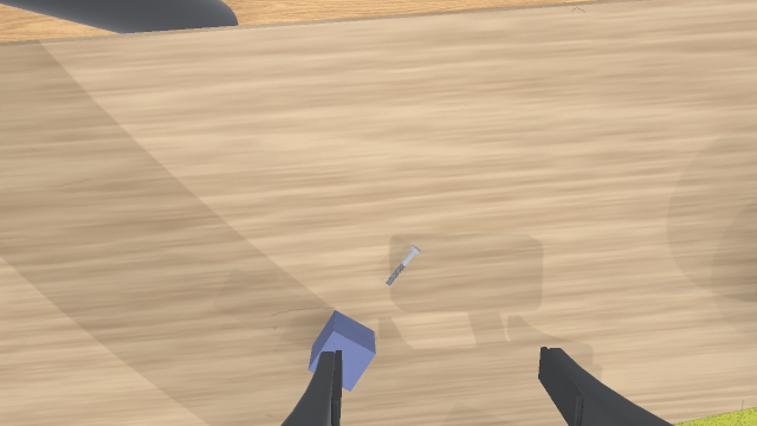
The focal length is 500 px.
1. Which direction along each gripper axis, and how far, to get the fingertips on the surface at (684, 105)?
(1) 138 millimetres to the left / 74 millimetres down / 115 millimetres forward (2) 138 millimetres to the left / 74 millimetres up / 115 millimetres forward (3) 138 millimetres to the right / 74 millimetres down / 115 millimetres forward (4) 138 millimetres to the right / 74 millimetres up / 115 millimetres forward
4
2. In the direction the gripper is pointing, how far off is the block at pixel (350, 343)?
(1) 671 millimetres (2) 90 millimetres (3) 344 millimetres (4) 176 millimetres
2
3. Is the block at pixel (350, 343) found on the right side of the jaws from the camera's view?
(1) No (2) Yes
1
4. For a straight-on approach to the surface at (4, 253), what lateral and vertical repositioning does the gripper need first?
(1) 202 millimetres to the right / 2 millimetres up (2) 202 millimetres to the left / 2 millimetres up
2
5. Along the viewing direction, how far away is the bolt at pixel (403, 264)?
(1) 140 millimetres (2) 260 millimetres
2
